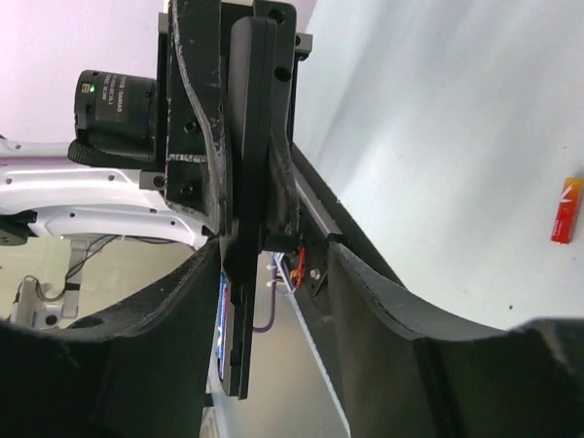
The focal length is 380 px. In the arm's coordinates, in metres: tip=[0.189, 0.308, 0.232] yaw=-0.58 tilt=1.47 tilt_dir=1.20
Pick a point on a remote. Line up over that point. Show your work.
Remote: at (253, 195)
Going straight down, the gripper lands at: (273, 249)
Offset right in the image ≈ 0.018 m (measured parallel to the ground, though from here the point appears left of the landing spot)
Offset up in the image ≈ 0.012 m
Image right, in the arm's axes = (cos(yaw), sin(yaw)) = (cos(-0.58), sin(-0.58)) = (0.836, -0.548)
Image up, in the arm's axes = (-sin(yaw), cos(yaw)) = (0.548, 0.836)
Move = offset right * image right + offset up * image up = 0.018 * (0.836, -0.548) + 0.012 * (0.548, 0.836) = (0.022, 0.000) m
Target = tip + move = (0.189, 0.308) + (0.022, 0.000) = (0.211, 0.308) m
Distance to move = sqrt(0.022^2 + 0.000^2) = 0.022 m
Already lined up (within 0.02 m)? 0.022 >= 0.02, so no
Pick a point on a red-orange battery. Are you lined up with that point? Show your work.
Red-orange battery: at (565, 210)
Going straight down, the gripper lands at: (273, 249)
Offset right in the image ≈ 0.015 m
Offset up in the image ≈ 0.054 m
Image right, in the arm's axes = (cos(yaw), sin(yaw)) = (cos(-0.58), sin(-0.58)) = (0.836, -0.548)
Image up, in the arm's axes = (-sin(yaw), cos(yaw)) = (0.548, 0.836)
Move = offset right * image right + offset up * image up = 0.015 * (0.836, -0.548) + 0.054 * (0.548, 0.836) = (0.042, 0.037) m
Target = tip + move = (0.189, 0.308) + (0.042, 0.037) = (0.231, 0.345) m
Distance to move = sqrt(0.042^2 + 0.037^2) = 0.056 m
Lined up (within 0.02 m)? 0.056 >= 0.02, so no
